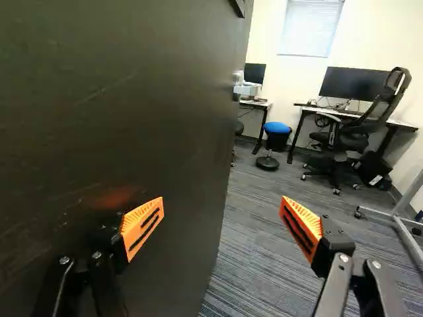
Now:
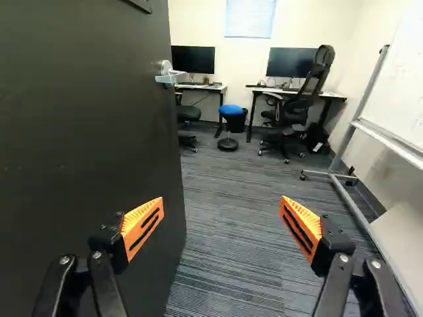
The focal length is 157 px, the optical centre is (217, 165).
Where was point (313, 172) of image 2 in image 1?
[372, 211]
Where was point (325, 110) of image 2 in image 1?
[387, 139]
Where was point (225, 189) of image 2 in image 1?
[262, 212]
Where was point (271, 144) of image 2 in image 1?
[318, 170]
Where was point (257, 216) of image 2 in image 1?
[300, 254]
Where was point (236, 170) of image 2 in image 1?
[275, 193]
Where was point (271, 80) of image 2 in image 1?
[324, 101]
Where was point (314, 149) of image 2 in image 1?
[370, 182]
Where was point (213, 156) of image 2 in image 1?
[250, 174]
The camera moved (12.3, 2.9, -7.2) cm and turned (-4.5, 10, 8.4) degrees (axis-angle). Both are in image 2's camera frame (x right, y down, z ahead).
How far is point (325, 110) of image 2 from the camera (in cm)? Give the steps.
Match in image 1: (387, 139)
Lens distortion: too large to triangulate
Estimated depth ≈ 243.9 cm
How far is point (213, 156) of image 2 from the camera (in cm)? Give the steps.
Match in image 1: (250, 174)
Lens distortion: small
With the camera's turn undone = (250, 174) rotated by (4.5, -10, -8.4) degrees = (222, 159)
Disparity in x = 222 − 213 = 9 px, too small to triangulate
Estimated depth ≈ 210.7 cm
